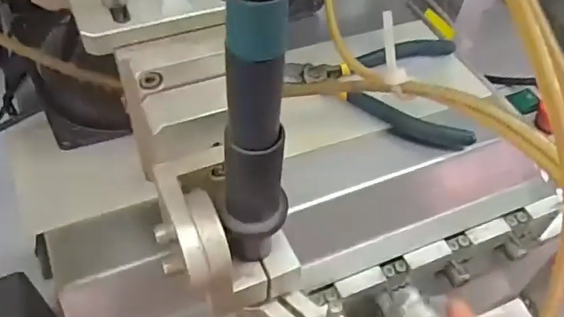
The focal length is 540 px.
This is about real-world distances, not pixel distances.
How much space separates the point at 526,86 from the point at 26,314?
469 millimetres

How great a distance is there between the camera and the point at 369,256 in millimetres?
308

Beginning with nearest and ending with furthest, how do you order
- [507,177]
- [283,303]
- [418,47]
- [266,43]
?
[266,43], [283,303], [507,177], [418,47]

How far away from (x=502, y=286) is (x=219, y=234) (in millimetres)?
397

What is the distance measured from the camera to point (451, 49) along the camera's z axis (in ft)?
1.266

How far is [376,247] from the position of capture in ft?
1.025

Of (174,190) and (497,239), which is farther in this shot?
(497,239)

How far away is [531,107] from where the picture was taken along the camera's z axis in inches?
19.65

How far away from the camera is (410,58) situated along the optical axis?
15.47 inches

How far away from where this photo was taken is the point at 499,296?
0.479 metres

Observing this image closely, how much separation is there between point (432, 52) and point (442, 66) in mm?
13

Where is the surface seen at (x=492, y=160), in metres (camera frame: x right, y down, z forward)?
(0.138, 0.002, 0.353)

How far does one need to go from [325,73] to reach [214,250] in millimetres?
216

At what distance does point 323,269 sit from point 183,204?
0.502 feet

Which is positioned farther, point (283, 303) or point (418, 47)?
point (418, 47)

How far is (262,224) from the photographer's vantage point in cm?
16.5

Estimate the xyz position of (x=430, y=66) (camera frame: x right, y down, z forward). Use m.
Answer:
(0.106, -0.066, 0.387)

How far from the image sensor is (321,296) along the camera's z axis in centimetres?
29.3

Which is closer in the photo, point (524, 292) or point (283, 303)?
point (283, 303)

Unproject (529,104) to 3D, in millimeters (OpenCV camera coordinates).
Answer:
(231, -50, 504)

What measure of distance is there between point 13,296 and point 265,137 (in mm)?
199

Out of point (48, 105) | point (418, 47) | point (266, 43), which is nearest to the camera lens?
point (266, 43)

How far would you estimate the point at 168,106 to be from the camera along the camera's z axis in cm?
16.7
